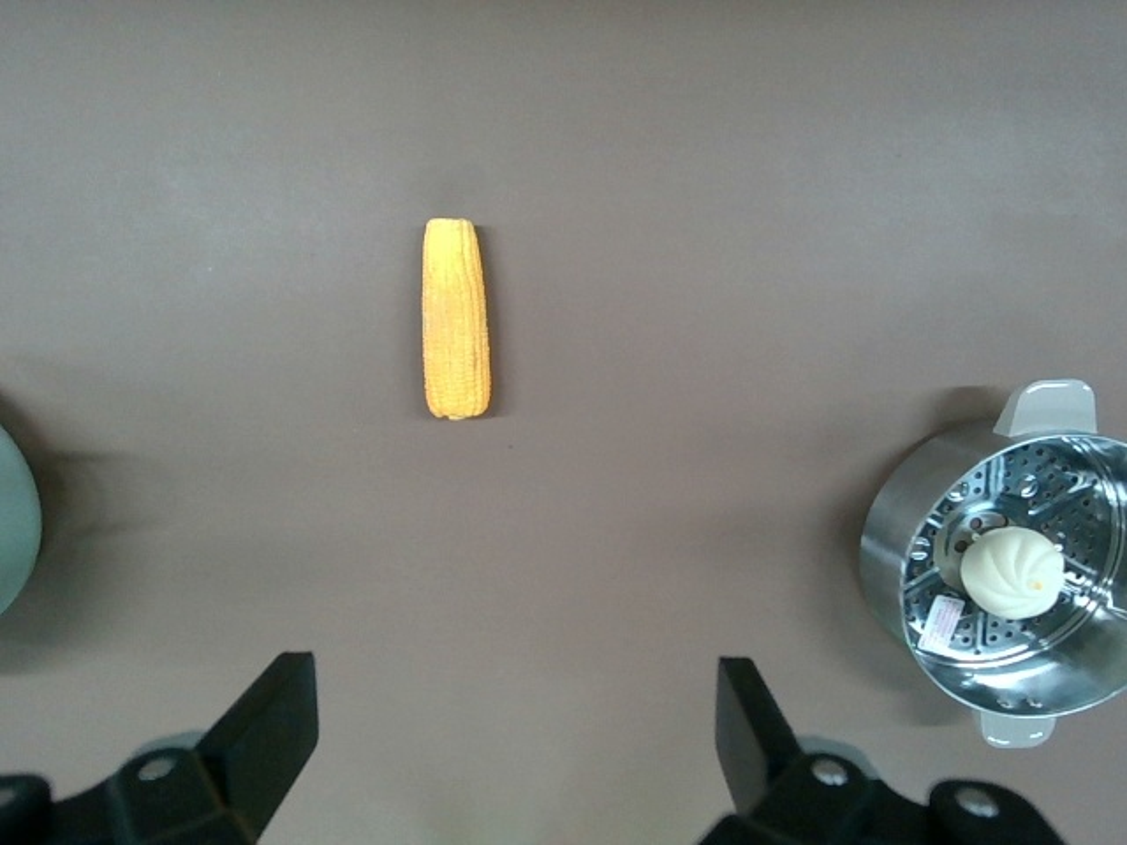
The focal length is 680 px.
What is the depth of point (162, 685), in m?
0.620
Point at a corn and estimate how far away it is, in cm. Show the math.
Pixel: (455, 333)
Endpoints: (448, 218), (459, 418)
Span in pixels = √((459 − 448)² + (418 − 218)²) = 200 px
Actual span ≈ 15.3 cm
Depth = focal length × actual span ÷ span in pixels = 680 × 15.3 ÷ 200 = 52.0 cm
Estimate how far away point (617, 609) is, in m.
0.613
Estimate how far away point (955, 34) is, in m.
0.525
